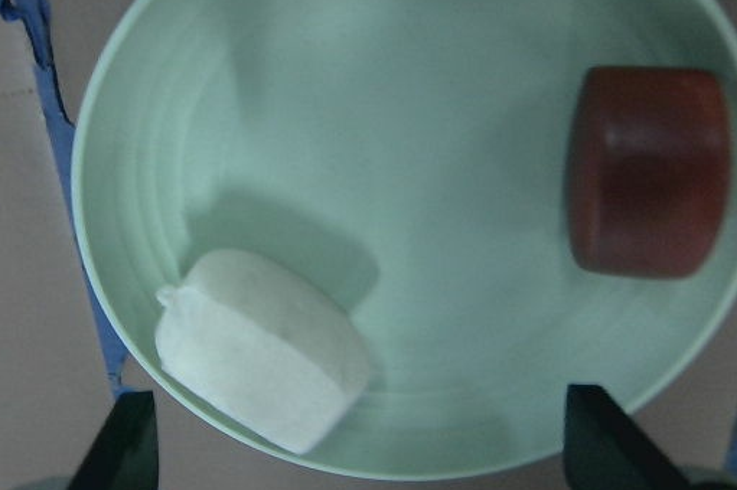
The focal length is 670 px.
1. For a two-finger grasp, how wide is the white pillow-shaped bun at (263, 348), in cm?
My estimate is 6 cm.
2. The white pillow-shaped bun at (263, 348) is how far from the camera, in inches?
Maybe 8 in.
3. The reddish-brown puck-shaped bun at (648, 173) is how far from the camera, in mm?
Close to 167 mm.
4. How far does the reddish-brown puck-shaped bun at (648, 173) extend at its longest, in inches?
close to 2 in
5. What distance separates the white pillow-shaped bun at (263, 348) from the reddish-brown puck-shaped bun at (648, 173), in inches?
Around 4 in, point to point.
